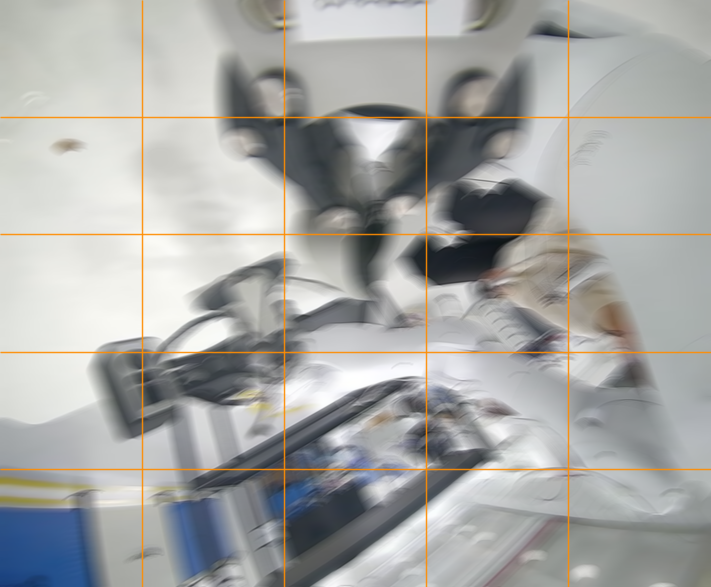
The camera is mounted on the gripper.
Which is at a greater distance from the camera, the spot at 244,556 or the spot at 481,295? Comparing how far the spot at 244,556 and the spot at 481,295 are from the camera, the farther is the spot at 244,556.
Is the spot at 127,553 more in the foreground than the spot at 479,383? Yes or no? No.
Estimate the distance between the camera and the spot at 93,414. The range from the camera to the spot at 93,414 is 4.0 ft.
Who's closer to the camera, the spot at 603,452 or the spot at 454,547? Comparing the spot at 603,452 with the spot at 454,547, the nearer to the camera is the spot at 603,452.
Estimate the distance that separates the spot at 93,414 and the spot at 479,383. As the crow flies, the spot at 93,414 to the spot at 479,383 is 5.6 ft.
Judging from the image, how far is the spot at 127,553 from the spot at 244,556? The distance separating the spot at 127,553 and the spot at 244,556 is roughly 3.0 ft.
